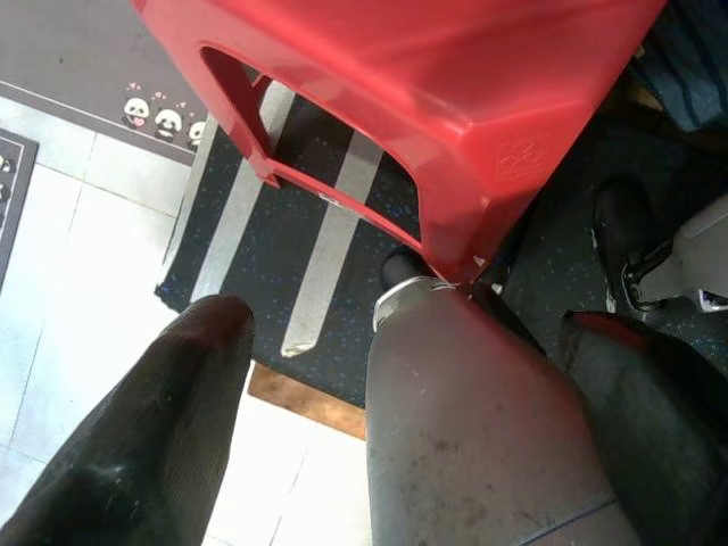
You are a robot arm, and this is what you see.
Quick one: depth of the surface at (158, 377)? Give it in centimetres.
6.4 centimetres
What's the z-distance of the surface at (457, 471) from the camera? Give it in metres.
0.104 metres
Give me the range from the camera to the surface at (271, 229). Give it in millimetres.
630 millimetres
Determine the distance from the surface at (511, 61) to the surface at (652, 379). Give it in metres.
0.145 metres
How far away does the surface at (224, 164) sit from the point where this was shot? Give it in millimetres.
631 millimetres
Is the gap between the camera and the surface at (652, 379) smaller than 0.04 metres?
no
